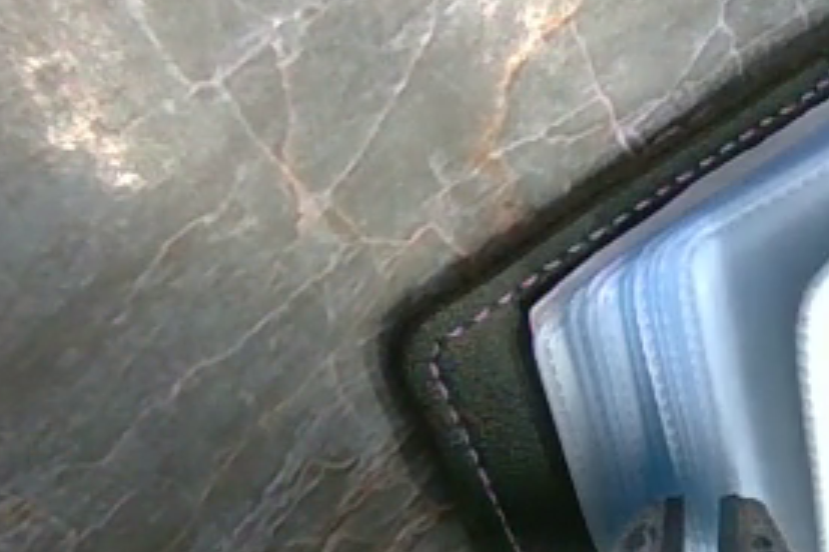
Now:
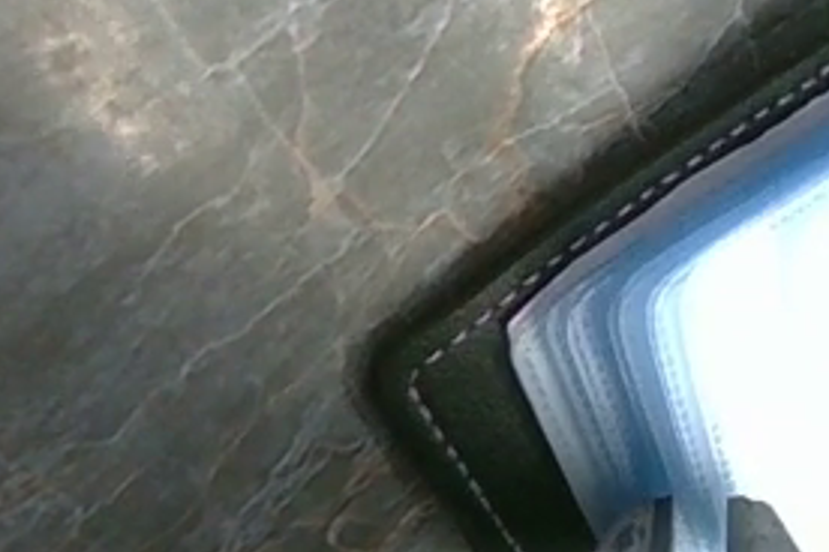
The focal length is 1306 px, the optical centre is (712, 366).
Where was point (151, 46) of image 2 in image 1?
[136, 64]
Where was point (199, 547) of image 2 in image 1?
out of view
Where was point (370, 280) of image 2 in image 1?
[360, 295]
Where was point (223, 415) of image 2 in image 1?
[215, 434]
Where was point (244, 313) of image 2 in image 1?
[234, 331]
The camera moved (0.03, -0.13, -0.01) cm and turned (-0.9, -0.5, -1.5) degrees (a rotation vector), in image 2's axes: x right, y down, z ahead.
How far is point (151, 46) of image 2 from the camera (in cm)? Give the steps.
Match in image 1: (136, 64)
Lens distortion: small
With the camera's turn undone = (136, 64) rotated by (0.9, 0.5, 1.5) degrees = (156, 29)
Disparity in y = 29 - 46 = -17 px
Pixels from centre = 29 - 366 = -337 px
Depth = (focal length * move down - pixels from centre * move ahead) / disparity = (1306 * (-0.13) - (-337) * (-0.01)) / (-17) = (-169.78 - 3.37) / (-17) = -173.15 / (-17) = 10.2 cm
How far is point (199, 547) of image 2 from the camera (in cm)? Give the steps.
Match in image 1: out of view, so can't triangulate
Depth by eye: about 11.5 cm
